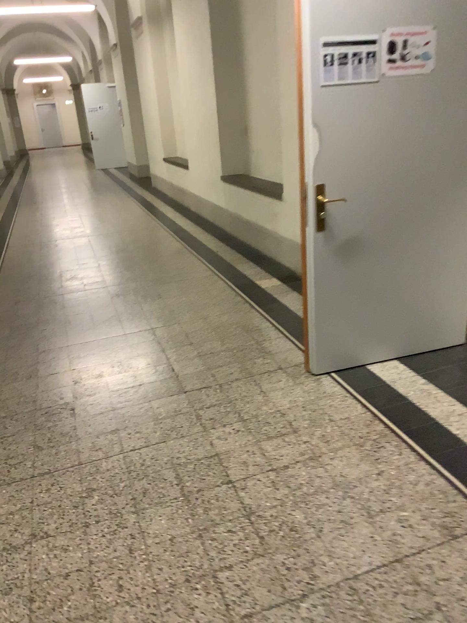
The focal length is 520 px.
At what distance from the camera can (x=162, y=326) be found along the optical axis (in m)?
3.75

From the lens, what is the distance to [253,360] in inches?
124

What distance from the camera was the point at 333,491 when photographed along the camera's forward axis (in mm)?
2061

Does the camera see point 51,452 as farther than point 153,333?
No

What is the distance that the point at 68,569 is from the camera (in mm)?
1800

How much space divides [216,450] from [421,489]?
0.88 m

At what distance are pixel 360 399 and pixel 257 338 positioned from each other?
950 millimetres

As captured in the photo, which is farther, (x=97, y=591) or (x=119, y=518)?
(x=119, y=518)

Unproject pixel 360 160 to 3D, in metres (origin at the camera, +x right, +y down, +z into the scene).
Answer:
(0.64, -0.72, 2.57)

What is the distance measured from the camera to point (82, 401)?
112 inches

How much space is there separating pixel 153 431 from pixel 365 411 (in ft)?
3.45

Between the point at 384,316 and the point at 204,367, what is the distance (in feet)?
3.59

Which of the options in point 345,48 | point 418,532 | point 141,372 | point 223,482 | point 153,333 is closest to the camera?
point 418,532

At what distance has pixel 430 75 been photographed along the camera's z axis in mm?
2518

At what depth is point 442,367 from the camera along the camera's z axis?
2.89 m

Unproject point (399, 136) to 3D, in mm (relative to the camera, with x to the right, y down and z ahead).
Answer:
(833, -842, 2580)

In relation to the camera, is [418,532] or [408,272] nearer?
[418,532]

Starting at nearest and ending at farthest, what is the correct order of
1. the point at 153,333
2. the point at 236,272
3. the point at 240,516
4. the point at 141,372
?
the point at 240,516
the point at 141,372
the point at 153,333
the point at 236,272

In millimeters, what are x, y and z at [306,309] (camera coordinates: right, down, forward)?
(398, 24, 2771)

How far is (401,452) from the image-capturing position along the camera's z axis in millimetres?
2242

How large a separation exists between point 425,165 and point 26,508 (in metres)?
2.48

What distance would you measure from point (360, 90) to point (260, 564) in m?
2.08

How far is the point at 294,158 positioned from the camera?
4.45m
